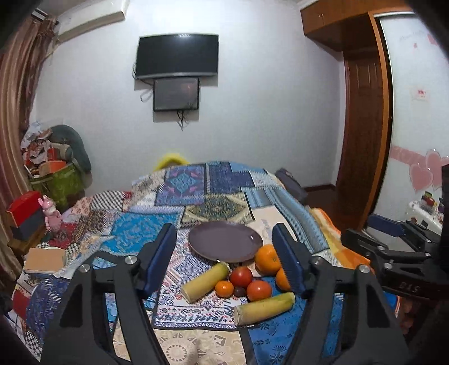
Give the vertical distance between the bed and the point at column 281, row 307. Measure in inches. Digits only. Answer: 0
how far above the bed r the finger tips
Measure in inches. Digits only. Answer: 8
